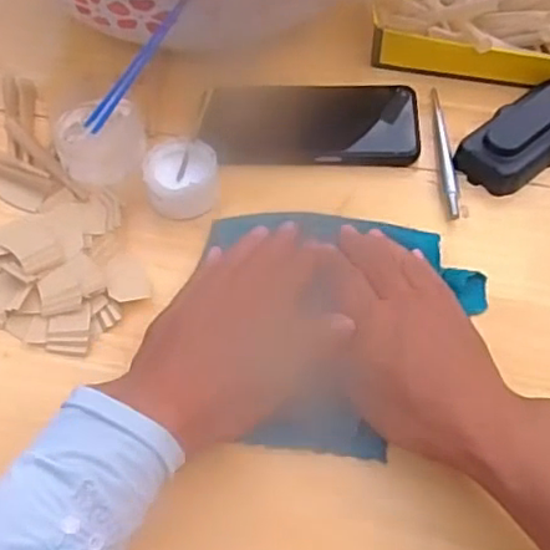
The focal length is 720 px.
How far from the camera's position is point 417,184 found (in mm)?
507

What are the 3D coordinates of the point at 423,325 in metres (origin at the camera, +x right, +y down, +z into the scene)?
(0.082, 0.028, 0.406)

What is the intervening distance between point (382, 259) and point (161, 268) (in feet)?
0.46

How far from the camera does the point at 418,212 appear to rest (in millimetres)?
496

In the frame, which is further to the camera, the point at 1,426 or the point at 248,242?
the point at 248,242

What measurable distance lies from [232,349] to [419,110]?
257 millimetres

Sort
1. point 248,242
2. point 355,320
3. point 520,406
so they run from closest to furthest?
point 520,406 → point 355,320 → point 248,242

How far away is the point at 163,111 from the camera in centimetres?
54.8

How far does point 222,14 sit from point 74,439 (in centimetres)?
36.4

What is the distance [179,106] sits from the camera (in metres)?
0.55

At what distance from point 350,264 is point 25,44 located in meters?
0.36

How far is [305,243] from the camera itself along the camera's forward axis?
0.45m

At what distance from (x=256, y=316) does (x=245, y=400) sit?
5.2 centimetres

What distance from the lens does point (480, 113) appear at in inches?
20.61

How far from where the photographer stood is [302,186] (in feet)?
1.69

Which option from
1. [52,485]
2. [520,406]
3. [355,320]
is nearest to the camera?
[52,485]

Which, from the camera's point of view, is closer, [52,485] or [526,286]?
[52,485]

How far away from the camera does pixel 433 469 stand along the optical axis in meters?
0.37

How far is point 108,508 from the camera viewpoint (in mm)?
316

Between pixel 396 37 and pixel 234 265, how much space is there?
0.23m

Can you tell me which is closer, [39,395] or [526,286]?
[39,395]

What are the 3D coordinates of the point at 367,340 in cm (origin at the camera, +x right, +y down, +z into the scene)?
(5.1, 3.6, 40.0)

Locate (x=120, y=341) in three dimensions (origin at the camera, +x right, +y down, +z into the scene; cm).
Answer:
(-9.6, 4.1, 43.8)
